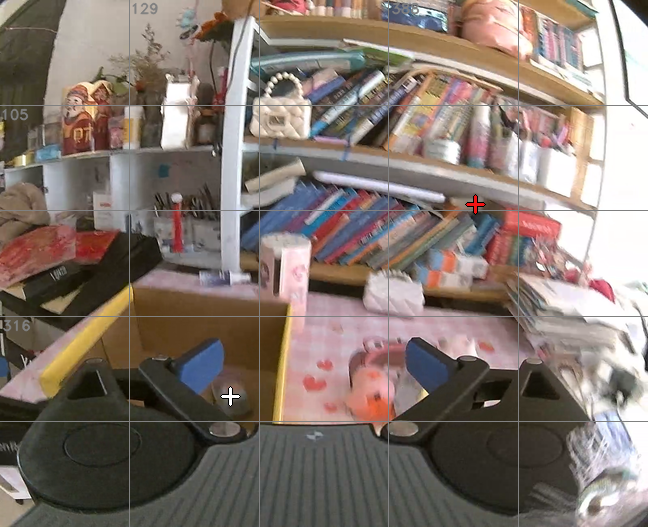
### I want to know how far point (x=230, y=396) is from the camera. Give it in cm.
32.1

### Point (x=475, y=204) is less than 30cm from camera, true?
No.

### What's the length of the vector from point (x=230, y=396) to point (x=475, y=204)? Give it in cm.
73.1

